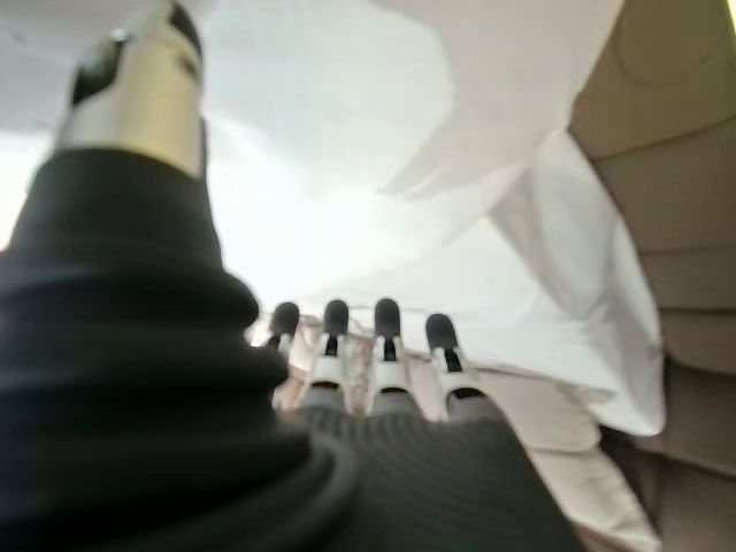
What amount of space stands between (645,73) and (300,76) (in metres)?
0.337

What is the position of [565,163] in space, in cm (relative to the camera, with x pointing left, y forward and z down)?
(-26.2, 42.9, -10.6)

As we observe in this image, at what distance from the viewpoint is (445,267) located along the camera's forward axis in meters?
0.470

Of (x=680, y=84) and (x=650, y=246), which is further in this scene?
(x=650, y=246)

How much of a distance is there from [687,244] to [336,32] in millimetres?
528

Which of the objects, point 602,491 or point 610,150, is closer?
point 610,150

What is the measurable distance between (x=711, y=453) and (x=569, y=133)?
644mm

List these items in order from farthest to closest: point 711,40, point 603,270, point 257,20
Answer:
point 603,270, point 711,40, point 257,20

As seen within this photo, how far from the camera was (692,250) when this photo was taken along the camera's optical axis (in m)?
0.480

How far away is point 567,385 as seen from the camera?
62.1cm

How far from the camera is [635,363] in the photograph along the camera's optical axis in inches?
22.69

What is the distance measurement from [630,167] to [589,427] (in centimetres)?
49.4

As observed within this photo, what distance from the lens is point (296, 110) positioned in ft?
0.883

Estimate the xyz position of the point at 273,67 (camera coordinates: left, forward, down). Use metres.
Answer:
(0.047, 0.247, -0.127)

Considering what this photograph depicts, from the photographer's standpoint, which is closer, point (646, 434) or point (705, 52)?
point (705, 52)

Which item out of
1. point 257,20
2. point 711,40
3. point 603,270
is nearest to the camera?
point 257,20

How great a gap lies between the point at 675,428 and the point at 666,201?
495 millimetres

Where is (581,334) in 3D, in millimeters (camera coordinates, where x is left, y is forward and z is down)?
(-328, 501, 110)

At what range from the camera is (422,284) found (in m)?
0.526

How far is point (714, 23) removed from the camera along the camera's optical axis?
0.310 meters

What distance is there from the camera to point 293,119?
0.900 ft

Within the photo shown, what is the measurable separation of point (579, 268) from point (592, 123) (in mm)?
180

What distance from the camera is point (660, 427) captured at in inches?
24.98
